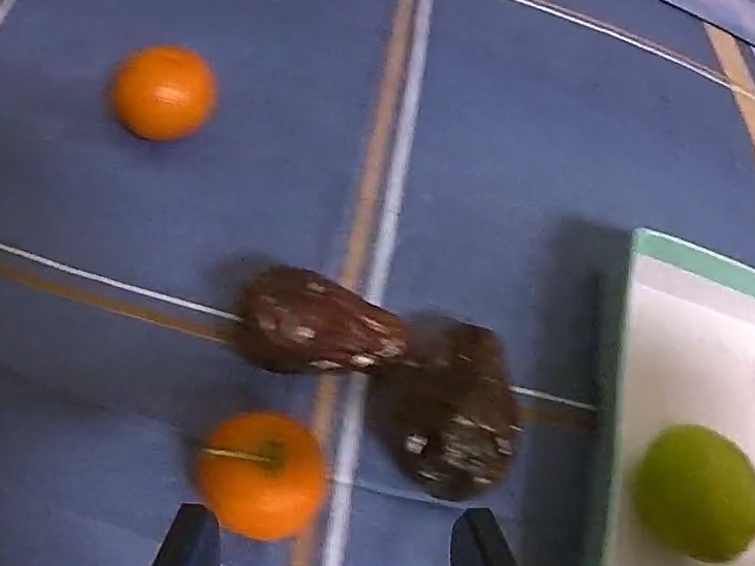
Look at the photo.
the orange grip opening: 3.5 cm
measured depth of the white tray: 18.3 cm
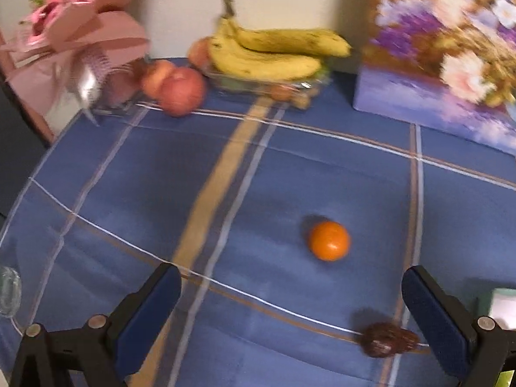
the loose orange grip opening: 3.8 cm
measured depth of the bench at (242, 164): 31.8 cm
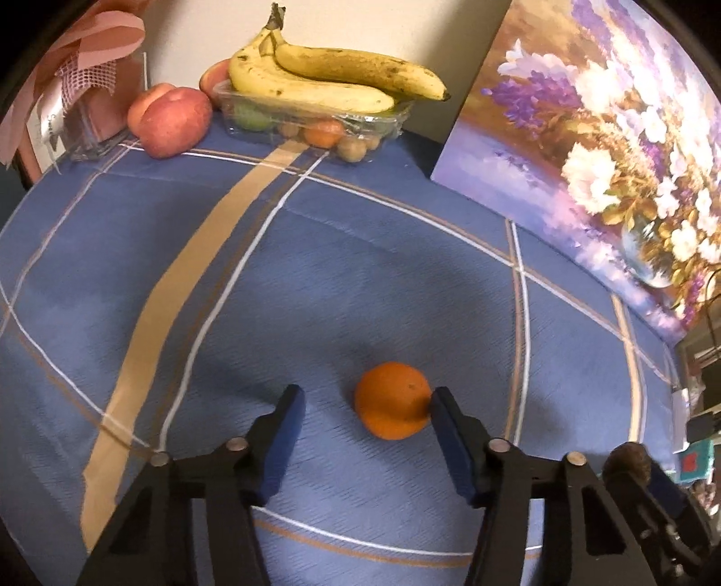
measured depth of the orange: 11.7 cm
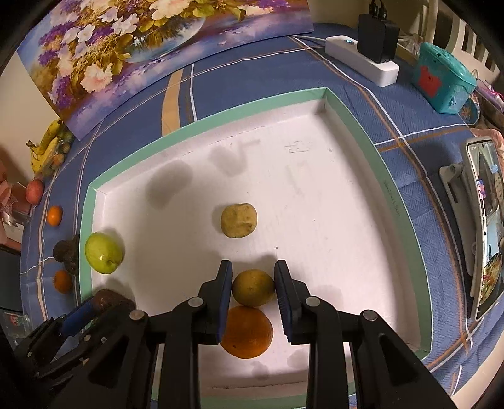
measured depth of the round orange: 9.4 cm
